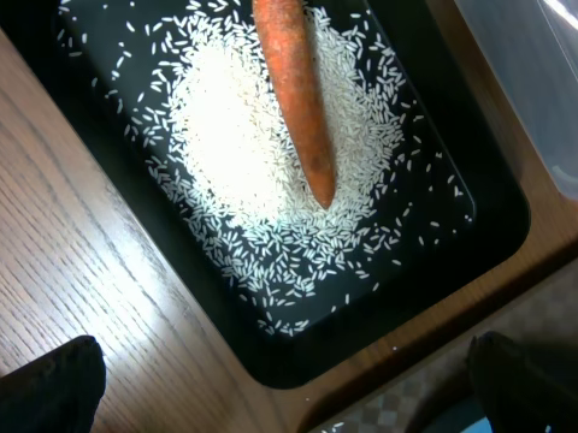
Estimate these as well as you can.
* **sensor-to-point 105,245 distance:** 0.25 metres
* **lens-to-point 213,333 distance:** 0.26 metres
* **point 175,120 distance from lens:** 0.23 metres
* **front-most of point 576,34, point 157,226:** Point 576,34
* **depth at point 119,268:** 0.25 metres
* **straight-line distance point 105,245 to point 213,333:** 0.09 metres
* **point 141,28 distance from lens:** 0.22 metres
